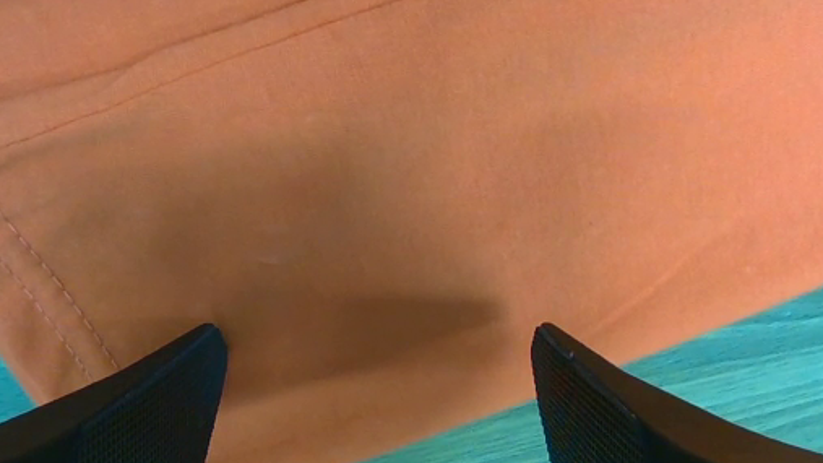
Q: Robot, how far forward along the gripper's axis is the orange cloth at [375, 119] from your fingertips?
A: Approx. 29 millimetres.
